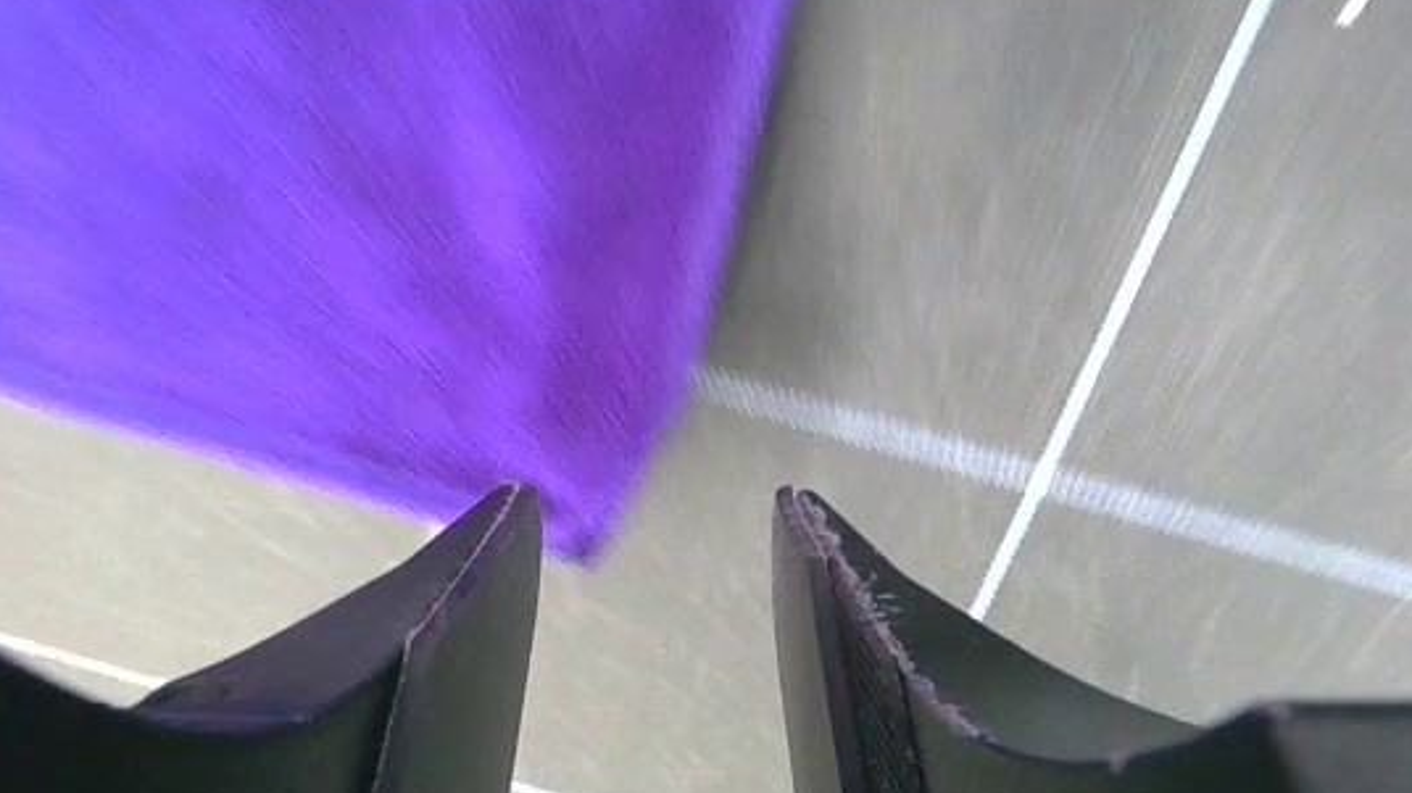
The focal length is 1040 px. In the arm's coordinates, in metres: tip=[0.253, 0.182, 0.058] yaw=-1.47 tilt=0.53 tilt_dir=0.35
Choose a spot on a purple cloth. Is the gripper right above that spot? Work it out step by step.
Purple cloth: at (293, 104)
Spot straight below the gripper: (691, 396)
Error right in the image ≈ -0.058 m
Error up in the image ≈ 0.054 m
Image right, in the arm's axes = (cos(yaw), sin(yaw)) = (cos(-1.47), sin(-1.47)) = (0.101, -0.995)
Image up, in the arm's axes = (-sin(yaw), cos(yaw)) = (0.995, 0.101)
Move = error right × image right + error up × image up = -0.058 × (0.101, -0.995) + 0.054 × (0.995, 0.101) = (0.048, 0.063) m
Target = tip + move = (0.253, 0.182) + (0.048, 0.063) = (0.301, 0.245) m
Distance to move = √(0.048² + 0.063²) = 0.079 m
Lined up (within 0.02 m)? 0.079 ≥ 0.02, so no
